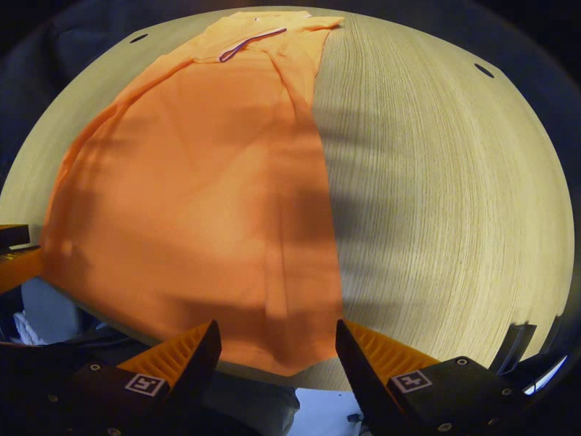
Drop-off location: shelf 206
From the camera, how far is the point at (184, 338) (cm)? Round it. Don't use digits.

Eleven centimetres

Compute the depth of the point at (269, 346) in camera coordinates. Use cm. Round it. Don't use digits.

Fifteen centimetres

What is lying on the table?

An orange garment

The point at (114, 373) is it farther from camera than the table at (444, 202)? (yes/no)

No

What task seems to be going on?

Folding or spreading out clothing

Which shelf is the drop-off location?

Shelf 206

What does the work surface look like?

It is a light tabletop with a wood-grain pattern.

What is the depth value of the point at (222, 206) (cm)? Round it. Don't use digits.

Seventeen centimetres

